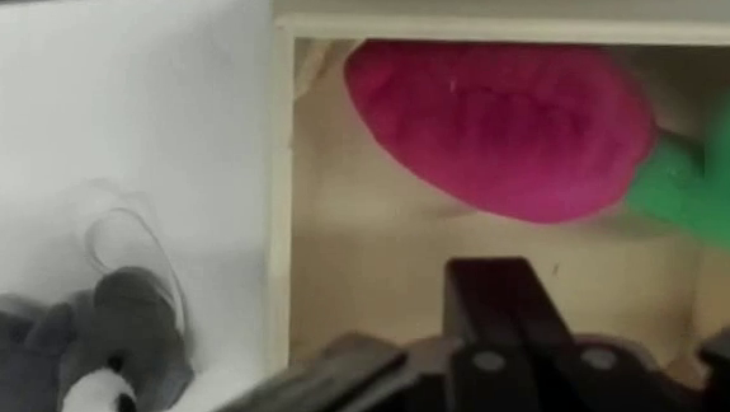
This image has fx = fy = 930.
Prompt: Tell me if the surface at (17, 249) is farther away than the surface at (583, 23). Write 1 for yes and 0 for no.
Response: 1

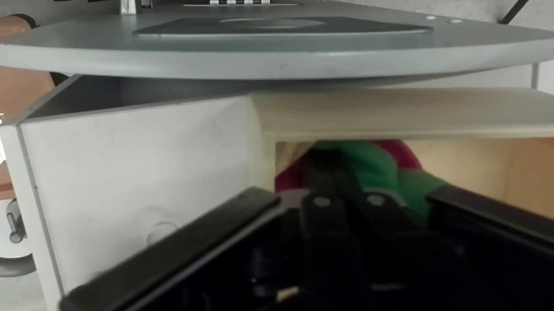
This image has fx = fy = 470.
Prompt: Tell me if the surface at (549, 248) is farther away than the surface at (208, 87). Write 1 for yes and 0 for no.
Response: 0

